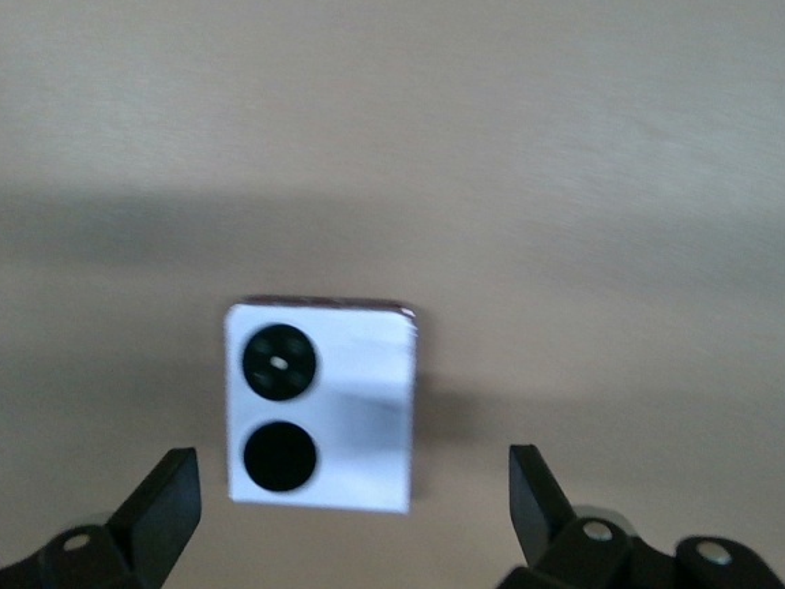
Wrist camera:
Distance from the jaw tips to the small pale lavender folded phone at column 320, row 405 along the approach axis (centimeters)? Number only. 4.6
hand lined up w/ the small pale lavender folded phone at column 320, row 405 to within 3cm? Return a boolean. True
